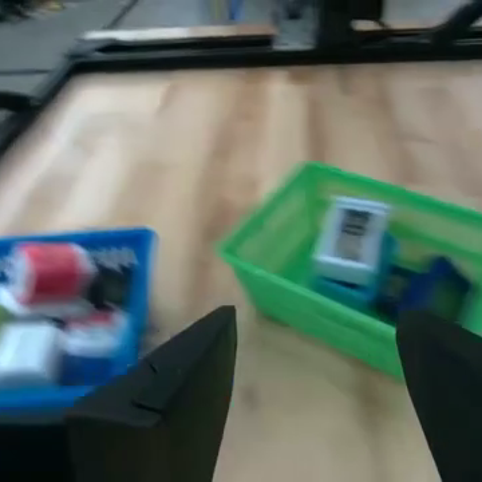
Input: Which way should I jog the tool to line it up with the blue basket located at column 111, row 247, left or right?
(A) right (B) left
Output: B
Input: camera to the blue basket distance pls
(A) 26.9 cm (B) 54.6 cm
Output: A
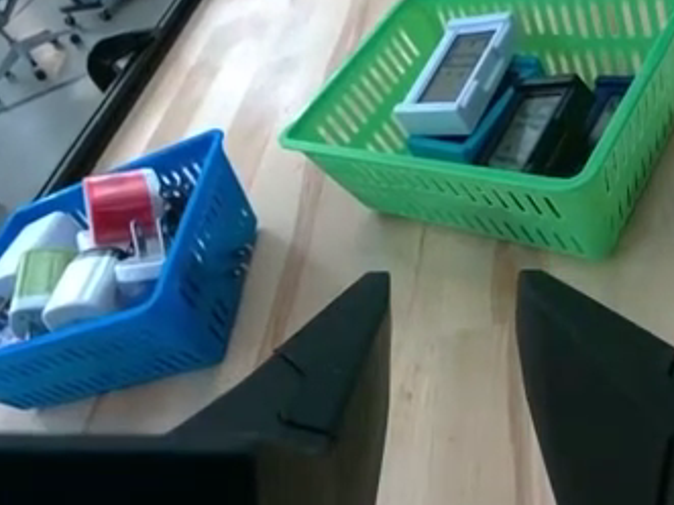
Input: camera to the small white digital clock distance pls
(A) 160.3 cm (B) 26.8 cm (C) 88.3 cm (D) 48.6 cm
Output: B
